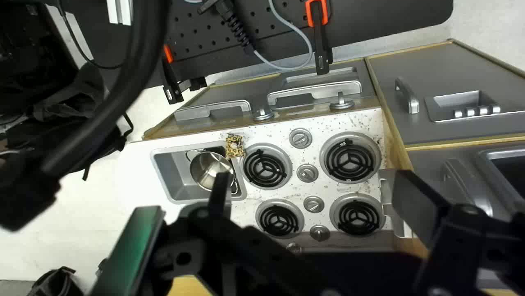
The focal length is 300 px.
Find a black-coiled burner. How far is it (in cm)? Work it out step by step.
Pixel: (349, 160)
Edges: (328, 151), (369, 173)
Apparent size = √((369 − 328)² + (173 − 151)²) = 47 px
Physical size ≈ 10.6 cm
Depth = focal length × physical size ÷ apparent size = 300 × 10.6 ÷ 47 = 67.7 cm
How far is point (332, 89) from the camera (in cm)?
76.0
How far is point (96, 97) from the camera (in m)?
1.289
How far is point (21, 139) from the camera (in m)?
1.268
